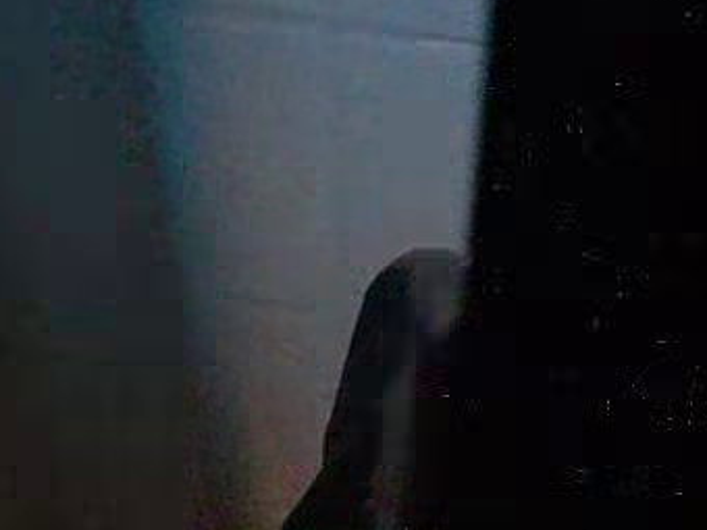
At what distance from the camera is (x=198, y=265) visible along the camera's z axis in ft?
2.201

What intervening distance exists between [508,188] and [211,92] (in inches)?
22.06

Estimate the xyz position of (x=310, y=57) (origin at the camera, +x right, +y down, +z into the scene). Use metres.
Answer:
(-0.026, -0.132, 0.561)

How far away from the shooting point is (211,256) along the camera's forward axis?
0.664 m

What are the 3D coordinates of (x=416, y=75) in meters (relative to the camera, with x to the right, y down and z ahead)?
(0.041, -0.118, 0.544)

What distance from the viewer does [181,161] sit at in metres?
0.630

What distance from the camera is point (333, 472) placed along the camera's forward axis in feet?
0.228

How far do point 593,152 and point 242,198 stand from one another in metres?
0.587

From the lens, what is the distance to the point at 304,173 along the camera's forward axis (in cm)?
60.5

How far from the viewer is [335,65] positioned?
0.559 m

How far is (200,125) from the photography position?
2.007 ft

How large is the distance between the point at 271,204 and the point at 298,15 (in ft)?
0.451

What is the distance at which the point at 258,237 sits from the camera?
64.3cm

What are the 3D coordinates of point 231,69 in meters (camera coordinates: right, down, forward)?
(-0.078, -0.128, 0.584)

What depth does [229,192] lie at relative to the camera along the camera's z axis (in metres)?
0.631
